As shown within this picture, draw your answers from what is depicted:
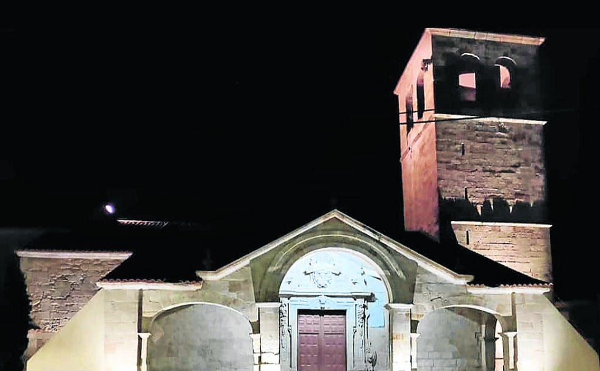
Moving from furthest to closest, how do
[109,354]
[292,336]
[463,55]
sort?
[463,55]
[292,336]
[109,354]

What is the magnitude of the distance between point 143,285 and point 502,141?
11421 millimetres

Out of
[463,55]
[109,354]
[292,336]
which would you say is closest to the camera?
[109,354]

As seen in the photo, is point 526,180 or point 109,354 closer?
point 109,354

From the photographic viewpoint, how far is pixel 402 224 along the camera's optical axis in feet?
102

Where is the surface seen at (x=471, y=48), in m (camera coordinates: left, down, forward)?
(-5.13, -4.09, 21.77)

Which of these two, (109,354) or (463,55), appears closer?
(109,354)

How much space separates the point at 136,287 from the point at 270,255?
2.99 m

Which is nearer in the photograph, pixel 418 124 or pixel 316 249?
pixel 316 249

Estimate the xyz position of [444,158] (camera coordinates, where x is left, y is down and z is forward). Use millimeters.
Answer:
(-4177, -783, 21000)

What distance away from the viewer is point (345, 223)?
1636 cm

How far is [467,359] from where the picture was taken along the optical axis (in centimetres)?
1892

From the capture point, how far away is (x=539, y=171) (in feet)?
70.3

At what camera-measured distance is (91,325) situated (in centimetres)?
1568

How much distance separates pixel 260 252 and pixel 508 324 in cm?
590

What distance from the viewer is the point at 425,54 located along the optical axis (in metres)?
22.2

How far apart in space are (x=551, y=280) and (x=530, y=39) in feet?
23.8

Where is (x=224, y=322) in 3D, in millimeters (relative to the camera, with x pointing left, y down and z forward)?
(1931, 3511, 18672)

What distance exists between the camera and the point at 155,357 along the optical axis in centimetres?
1809

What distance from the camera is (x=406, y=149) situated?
2466 centimetres

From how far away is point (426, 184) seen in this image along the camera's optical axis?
22.1 metres

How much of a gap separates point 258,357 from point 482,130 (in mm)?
9860

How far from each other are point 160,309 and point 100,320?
4.16 feet
